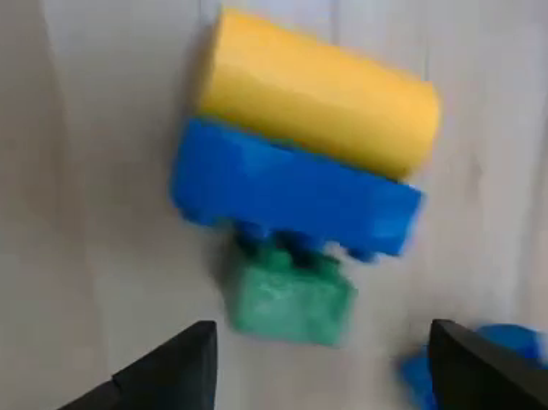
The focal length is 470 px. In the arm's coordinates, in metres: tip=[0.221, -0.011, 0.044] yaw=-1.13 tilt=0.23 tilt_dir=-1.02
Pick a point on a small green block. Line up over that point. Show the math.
Small green block: pixel (291, 296)
Going straight down, the gripper lands at: (280, 279)
Gap right in the picture ≈ 0.004 m
Gap up in the picture ≈ -0.006 m
Picture right, in the arm's axes = (cos(yaw), sin(yaw)) = (cos(-1.13), sin(-1.13)) = (0.427, -0.904)
Picture up, in the arm's axes = (-sin(yaw), cos(yaw)) = (0.904, 0.427)
Move = gap right × picture right + gap up × picture up = 0.004 × (0.427, -0.904) + (-0.006) × (0.904, 0.427) = (-0.004, -0.006) m
New position = tip + move = (0.221, -0.011) + (-0.004, -0.006) = (0.217, -0.017) m
Length of the move = √((-0.004)² + (-0.006)²) = 0.007 m
Lined up before the move (within 0.02 m)? 0.007 < 0.02, so yes
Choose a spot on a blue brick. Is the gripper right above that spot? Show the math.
Blue brick: pixel (294, 189)
Going straight down, the gripper lands at: (280, 279)
Gap right in the picture ≈ -0.001 m
Gap up in the picture ≈ 0.031 m
Picture right, in the arm's axes = (cos(yaw), sin(yaw)) = (cos(-1.13), sin(-1.13)) = (0.427, -0.904)
Picture up, in the arm's axes = (-sin(yaw), cos(yaw)) = (0.904, 0.427)
Move = gap right × picture right + gap up × picture up = -0.001 × (0.427, -0.904) + 0.031 × (0.904, 0.427) = (0.028, 0.014) m
New position = tip + move = (0.221, -0.011) + (0.028, 0.014) = (0.249, 0.003) m
Length of the move = √(0.028² + 0.014²) = 0.031 m
Lined up (within 0.02 m)? 0.031 ≥ 0.02, so no
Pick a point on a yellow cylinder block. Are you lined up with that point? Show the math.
Yellow cylinder block: pixel (314, 94)
Going straight down, the gripper lands at: (280, 279)
Gap right in the picture ≈ 0.005 m
Gap up in the picture ≈ 0.055 m
Picture right, in the arm's axes = (cos(yaw), sin(yaw)) = (cos(-1.13), sin(-1.13)) = (0.427, -0.904)
Picture up, in the arm's axes = (-sin(yaw), cos(yaw)) = (0.904, 0.427)
Move = gap right × picture right + gap up × picture up = 0.005 × (0.427, -0.904) + 0.055 × (0.904, 0.427) = (0.052, 0.019) m
New position = tip + move = (0.221, -0.011) + (0.052, 0.019) = (0.273, 0.008) m
Length of the move = √(0.052² + 0.019²) = 0.055 m
Lined up (within 0.02 m)? 0.055 ≥ 0.02, so no
